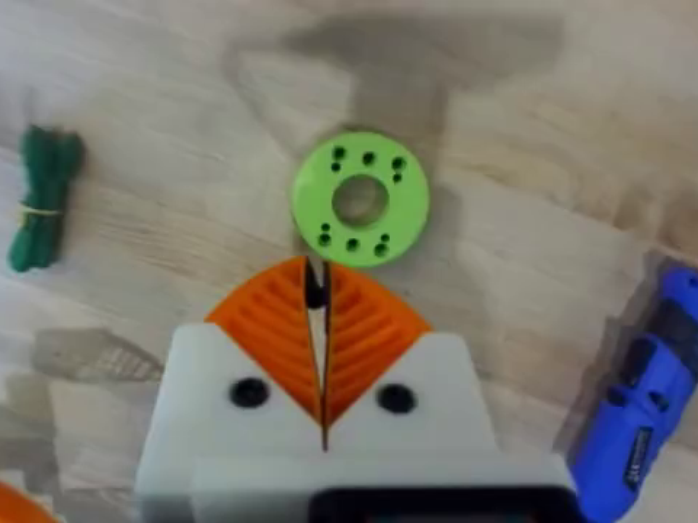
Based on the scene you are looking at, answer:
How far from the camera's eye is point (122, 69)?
1.084 ft

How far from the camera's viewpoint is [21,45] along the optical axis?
32.3cm

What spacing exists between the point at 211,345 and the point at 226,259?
0.23 m

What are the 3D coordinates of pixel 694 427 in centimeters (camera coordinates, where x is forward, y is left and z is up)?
(43.1, -26.6, -12.9)

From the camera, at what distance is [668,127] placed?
361 mm

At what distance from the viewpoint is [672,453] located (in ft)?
1.43

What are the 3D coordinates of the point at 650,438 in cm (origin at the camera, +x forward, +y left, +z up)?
(38.2, -20.7, -12.2)

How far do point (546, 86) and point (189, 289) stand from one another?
0.911 feet

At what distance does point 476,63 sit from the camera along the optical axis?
34.1 centimetres

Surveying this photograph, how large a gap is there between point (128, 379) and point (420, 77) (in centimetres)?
30.4

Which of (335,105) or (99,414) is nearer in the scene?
(335,105)

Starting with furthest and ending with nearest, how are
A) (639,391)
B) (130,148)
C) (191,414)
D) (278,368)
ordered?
(639,391) → (130,148) → (278,368) → (191,414)

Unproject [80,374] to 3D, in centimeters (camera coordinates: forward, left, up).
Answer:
(39.5, 20.5, -8.6)

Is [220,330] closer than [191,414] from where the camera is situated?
No

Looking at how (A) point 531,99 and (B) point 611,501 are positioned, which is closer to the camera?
(A) point 531,99

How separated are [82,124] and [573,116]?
1.060 ft

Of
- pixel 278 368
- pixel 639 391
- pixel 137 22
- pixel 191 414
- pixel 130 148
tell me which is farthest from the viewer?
pixel 639 391

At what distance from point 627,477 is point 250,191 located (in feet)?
1.09

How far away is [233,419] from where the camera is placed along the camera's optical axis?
129mm

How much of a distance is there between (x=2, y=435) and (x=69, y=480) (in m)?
0.06

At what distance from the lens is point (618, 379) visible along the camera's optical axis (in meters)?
0.40

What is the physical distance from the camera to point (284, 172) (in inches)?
14.03

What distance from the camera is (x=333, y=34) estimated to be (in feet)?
1.09
